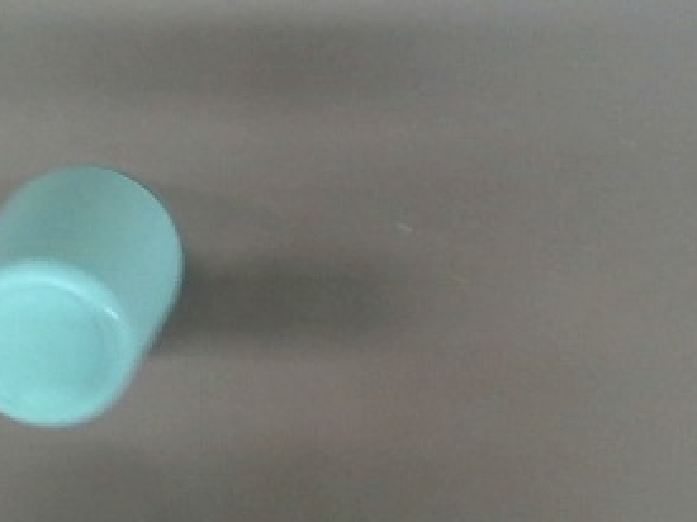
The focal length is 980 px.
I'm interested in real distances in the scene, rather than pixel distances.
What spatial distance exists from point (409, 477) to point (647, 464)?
0.334 feet

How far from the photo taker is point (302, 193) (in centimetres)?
37.6

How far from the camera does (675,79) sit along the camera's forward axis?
1.227 ft

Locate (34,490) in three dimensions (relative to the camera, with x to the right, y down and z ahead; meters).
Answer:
(-0.133, 0.097, 0.409)

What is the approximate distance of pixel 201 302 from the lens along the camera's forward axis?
1.272ft

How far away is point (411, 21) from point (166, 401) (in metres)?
0.180

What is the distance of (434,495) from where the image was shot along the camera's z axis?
16.74 inches

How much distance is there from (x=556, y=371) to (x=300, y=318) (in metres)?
0.108

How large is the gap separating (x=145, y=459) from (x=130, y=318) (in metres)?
0.118

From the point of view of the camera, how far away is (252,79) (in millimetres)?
360

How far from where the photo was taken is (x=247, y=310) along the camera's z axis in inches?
15.35

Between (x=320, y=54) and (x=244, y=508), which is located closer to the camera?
(x=320, y=54)

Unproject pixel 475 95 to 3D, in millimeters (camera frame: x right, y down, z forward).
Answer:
(47, -62, 369)

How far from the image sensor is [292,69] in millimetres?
360

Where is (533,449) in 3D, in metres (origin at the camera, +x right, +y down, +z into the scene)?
(0.077, 0.079, 0.422)

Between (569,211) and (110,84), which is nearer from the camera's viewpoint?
(110,84)

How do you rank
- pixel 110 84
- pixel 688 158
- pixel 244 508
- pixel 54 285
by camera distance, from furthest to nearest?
1. pixel 244 508
2. pixel 688 158
3. pixel 110 84
4. pixel 54 285

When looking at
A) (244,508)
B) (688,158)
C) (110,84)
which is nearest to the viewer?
(110,84)

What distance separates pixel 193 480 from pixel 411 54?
0.197 metres

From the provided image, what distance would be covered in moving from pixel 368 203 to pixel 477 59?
68 mm

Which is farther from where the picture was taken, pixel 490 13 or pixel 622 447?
pixel 622 447

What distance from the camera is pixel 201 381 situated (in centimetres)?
39.9

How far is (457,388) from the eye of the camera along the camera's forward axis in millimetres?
409
